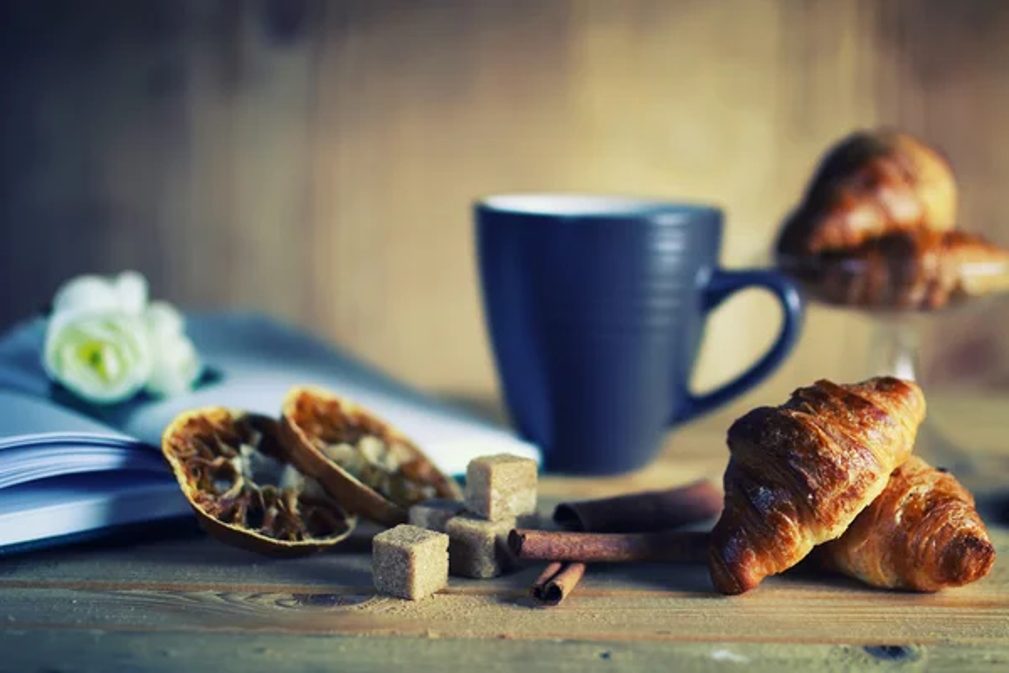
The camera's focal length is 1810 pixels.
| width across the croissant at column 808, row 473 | 4.3 centimetres |
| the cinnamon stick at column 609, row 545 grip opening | 0.8 centimetres |
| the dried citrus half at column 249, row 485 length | 6.3 centimetres |
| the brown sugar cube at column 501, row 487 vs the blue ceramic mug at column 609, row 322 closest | The brown sugar cube |
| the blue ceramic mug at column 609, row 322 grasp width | 11.0 centimetres |
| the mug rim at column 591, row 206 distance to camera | 71.3 centimetres |
